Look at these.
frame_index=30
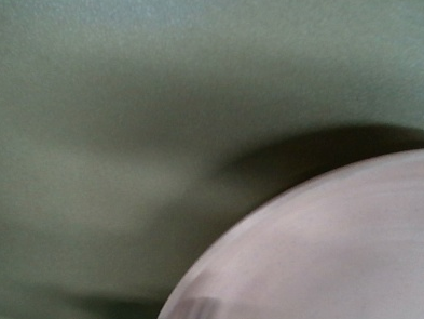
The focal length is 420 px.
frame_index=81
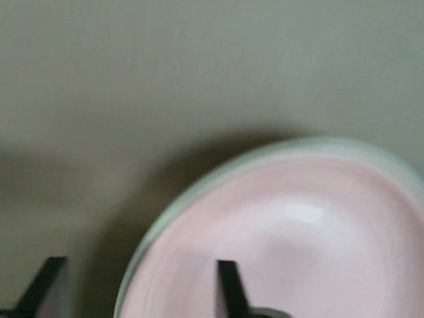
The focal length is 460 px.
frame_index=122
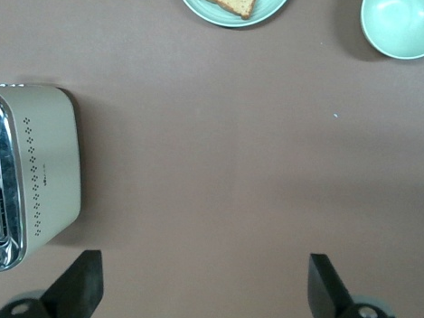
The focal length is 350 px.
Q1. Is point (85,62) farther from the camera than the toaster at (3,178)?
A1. Yes

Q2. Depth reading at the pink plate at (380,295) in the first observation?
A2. 6.5 inches

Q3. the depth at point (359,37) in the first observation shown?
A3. 5.6 inches

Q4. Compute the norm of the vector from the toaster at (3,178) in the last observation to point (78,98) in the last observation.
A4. 7.8 inches

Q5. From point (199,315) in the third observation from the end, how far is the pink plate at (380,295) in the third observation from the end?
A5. 2.8 inches

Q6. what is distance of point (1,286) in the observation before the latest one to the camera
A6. 9.0 inches

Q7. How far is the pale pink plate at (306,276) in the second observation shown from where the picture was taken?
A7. 10.2 inches

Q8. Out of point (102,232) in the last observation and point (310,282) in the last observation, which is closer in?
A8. Point (310,282) in the last observation

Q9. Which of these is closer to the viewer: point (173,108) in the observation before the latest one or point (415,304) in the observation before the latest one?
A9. Point (173,108) in the observation before the latest one

